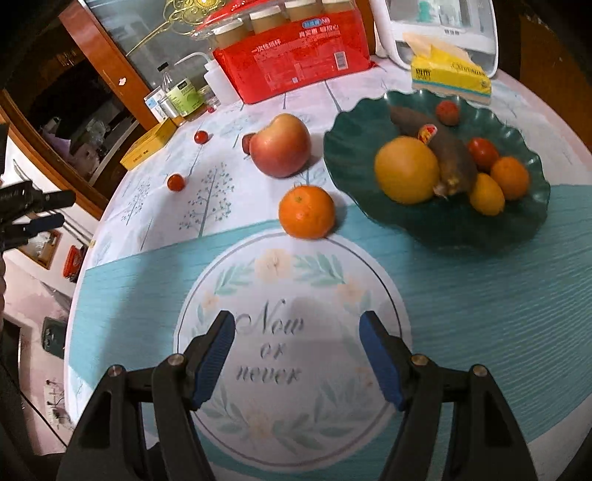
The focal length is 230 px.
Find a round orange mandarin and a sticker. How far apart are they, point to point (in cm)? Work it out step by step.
Round orange mandarin: pixel (307, 211), depth ≈ 16.2 cm
Sticker: pixel (427, 133), depth ≈ 15.5 cm
Offset across the image ≈ 13.2 cm
Depth offset = 16.2 - 15.5 = 0.7 cm
Distance = √(offset across the image² + depth offset²) = √(13.2² + 0.7²) = 13.2 cm
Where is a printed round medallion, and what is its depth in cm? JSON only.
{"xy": [292, 344], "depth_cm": 15.5}
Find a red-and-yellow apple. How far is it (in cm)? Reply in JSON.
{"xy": [283, 145], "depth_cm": 19.6}
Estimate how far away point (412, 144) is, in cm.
13.8
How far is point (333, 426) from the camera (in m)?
0.118
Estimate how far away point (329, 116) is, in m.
0.275
